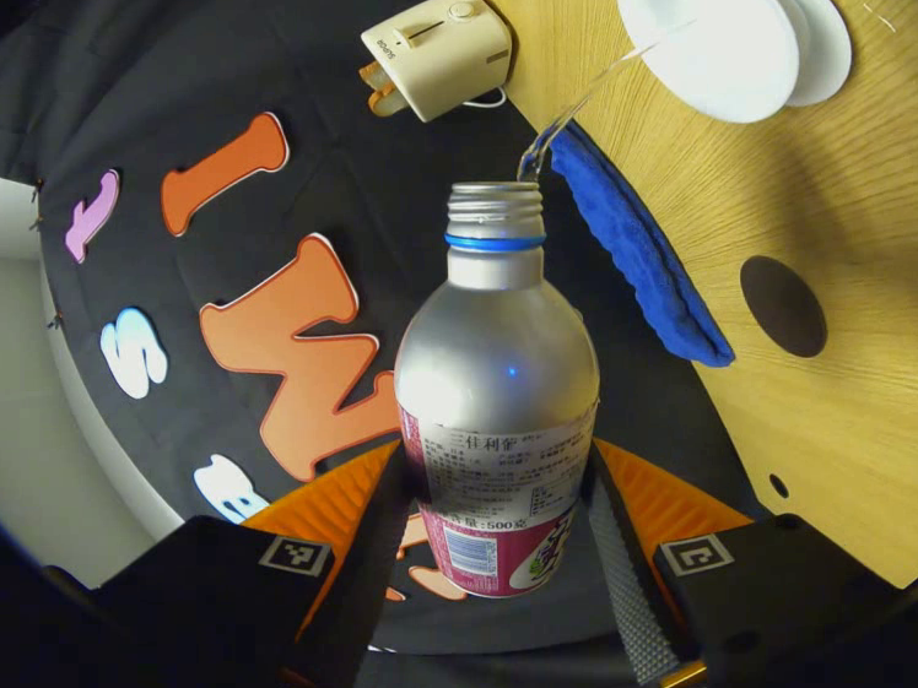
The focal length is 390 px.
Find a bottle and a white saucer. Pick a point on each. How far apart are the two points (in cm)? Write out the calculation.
Bottle: at (493, 370), depth ~ 9.2 cm
White saucer: at (722, 64), depth ~ 9.3 cm
Gap across the image ~ 13.1 cm
Depth gap = 9.3 - 9.2 = 0.1 cm
Distance = sqrt(gap across the image**2 + depth gap**2) = sqrt(13.1**2 + 0.1**2) = 13.1 cm
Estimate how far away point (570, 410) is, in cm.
9.6
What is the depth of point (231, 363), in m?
0.508
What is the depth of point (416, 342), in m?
0.104
